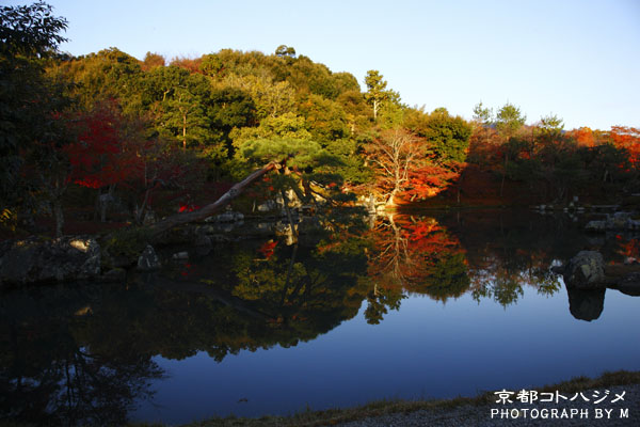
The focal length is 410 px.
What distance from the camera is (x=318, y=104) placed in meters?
29.8

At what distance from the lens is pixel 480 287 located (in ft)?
29.5

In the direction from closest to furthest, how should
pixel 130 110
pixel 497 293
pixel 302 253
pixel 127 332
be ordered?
pixel 127 332
pixel 497 293
pixel 302 253
pixel 130 110

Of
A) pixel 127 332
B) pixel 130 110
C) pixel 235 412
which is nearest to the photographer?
pixel 235 412

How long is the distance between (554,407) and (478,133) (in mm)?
38404

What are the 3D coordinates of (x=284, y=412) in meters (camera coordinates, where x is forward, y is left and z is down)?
(4.11, 0.36, 2.02)

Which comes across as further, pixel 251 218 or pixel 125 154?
pixel 251 218

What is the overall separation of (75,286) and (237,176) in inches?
604

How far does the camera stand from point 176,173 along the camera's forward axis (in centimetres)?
1856

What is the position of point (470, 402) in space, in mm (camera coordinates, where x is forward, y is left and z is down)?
(3570, -1328, 1666)

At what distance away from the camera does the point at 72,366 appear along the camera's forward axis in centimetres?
534

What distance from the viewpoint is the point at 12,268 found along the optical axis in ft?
31.6

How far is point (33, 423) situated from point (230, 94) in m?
24.2

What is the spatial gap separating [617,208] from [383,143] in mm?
16956

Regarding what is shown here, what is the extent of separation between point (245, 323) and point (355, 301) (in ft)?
7.56

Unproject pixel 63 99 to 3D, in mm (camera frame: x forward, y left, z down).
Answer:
(5395, 3411, -1511)

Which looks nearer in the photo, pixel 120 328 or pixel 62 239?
pixel 120 328

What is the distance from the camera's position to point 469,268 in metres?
10.8

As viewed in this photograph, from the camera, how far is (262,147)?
1374 centimetres

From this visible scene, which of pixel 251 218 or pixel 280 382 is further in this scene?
pixel 251 218

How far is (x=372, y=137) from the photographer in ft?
101

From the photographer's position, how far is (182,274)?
10766mm

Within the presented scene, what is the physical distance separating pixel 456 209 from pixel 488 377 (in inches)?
1144
